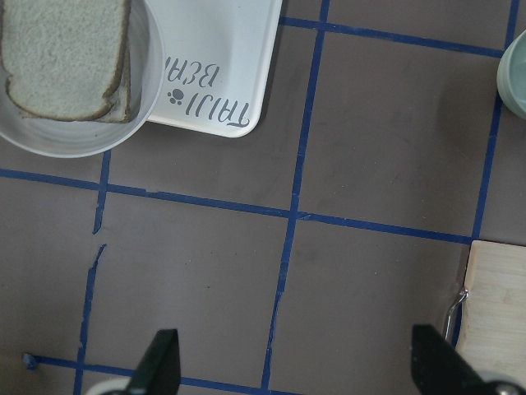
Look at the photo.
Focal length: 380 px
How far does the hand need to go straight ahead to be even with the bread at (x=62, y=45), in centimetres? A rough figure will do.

around 23 centimetres

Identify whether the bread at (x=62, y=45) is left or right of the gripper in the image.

left

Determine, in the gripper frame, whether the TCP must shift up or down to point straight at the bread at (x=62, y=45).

up

